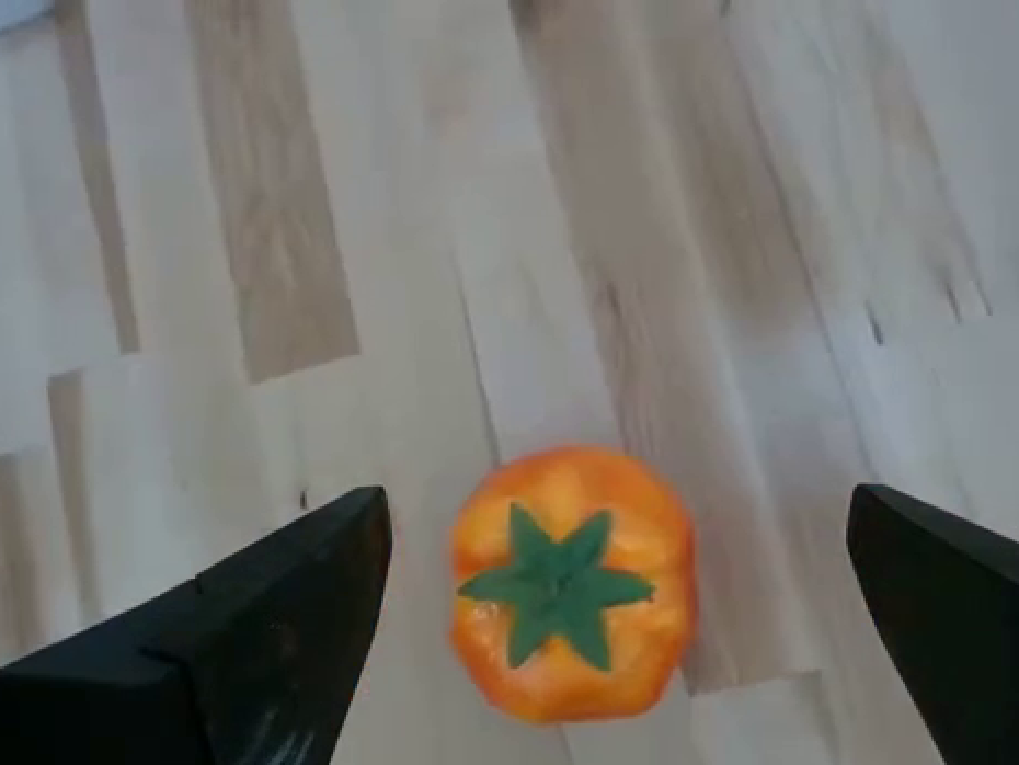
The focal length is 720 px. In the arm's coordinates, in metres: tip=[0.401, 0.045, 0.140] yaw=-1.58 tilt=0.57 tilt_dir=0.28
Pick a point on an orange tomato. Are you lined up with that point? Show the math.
Orange tomato: pixel (568, 581)
Where the gripper would land: (651, 524)
Error right in the image: about -0.022 m
Error up in the image: about -0.015 m
Image right, in the arm's axes = (cos(yaw), sin(yaw)) = (cos(-1.58), sin(-1.58)) = (-0.009, -1.000)
Image up, in the arm's axes = (-sin(yaw), cos(yaw)) = (1.000, -0.009)
Move = error right * image right + error up * image up = -0.022 * (-0.009, -1.000) + (-0.015) * (1.000, -0.009) = (-0.015, 0.022) m
New position = tip + move = (0.401, 0.045) + (-0.015, 0.022) = (0.386, 0.067) m
Distance to move = sqrt((-0.015)^2 + 0.022^2) = 0.027 m
Lined up (within 0.02 m)? 0.027 >= 0.02, so no
